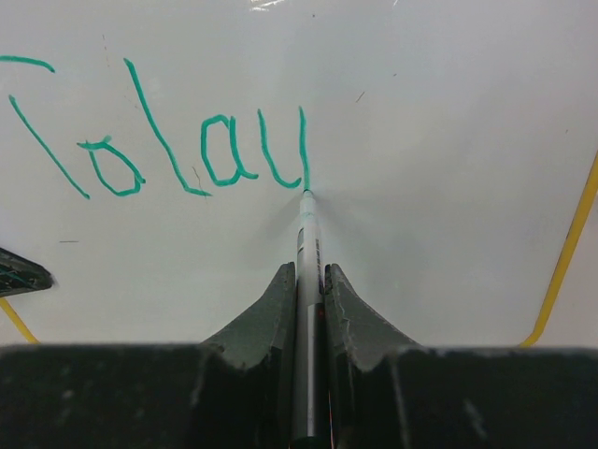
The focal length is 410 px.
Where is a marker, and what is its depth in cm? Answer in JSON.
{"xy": [310, 383], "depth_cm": 9.2}
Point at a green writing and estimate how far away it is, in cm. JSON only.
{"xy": [101, 145], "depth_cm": 18.9}
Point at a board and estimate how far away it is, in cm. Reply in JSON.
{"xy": [137, 123], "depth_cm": 18.1}
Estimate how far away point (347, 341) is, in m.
0.078
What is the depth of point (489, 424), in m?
0.030
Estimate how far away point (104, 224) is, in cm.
22.0
